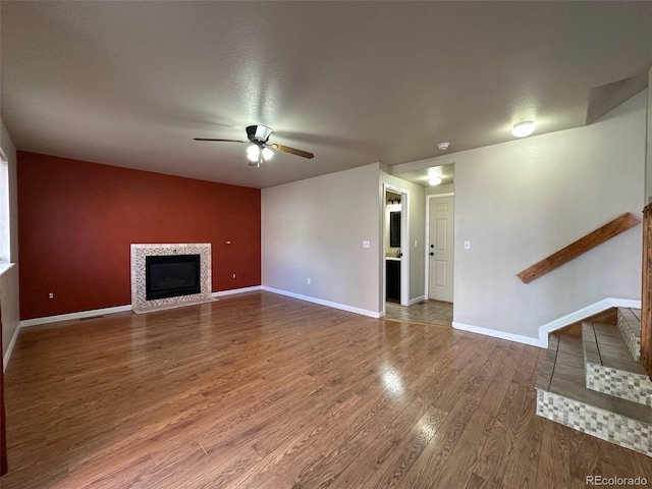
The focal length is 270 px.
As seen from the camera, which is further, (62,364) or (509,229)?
(509,229)

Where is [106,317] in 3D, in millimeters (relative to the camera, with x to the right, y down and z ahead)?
(-3607, 1197, 4434)

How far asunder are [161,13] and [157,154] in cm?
300

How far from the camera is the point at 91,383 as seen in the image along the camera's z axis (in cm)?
242

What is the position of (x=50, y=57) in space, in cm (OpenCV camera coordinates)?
(-186, -126, 182)

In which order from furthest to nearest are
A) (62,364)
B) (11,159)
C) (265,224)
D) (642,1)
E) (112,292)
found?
(265,224) → (112,292) → (11,159) → (62,364) → (642,1)

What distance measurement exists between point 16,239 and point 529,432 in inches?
238

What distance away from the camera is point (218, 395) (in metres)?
2.25

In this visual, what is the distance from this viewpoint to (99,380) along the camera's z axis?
8.13ft

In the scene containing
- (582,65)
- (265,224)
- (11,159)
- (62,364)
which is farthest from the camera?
(265,224)

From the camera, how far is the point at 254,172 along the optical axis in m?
5.06

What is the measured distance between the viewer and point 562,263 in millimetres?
3010

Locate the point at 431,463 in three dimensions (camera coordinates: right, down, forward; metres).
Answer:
(0.62, 1.27, 1.57)

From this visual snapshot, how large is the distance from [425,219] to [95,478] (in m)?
5.83

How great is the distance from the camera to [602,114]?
275 cm

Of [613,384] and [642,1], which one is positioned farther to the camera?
[613,384]

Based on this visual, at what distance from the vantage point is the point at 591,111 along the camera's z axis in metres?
2.60

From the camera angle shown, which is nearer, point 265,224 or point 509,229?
point 509,229

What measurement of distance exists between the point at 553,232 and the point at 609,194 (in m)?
0.59

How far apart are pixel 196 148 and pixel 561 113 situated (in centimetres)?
420

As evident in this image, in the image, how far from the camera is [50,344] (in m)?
3.28

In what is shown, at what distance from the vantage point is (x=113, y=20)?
1508 millimetres

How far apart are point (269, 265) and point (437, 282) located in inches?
153
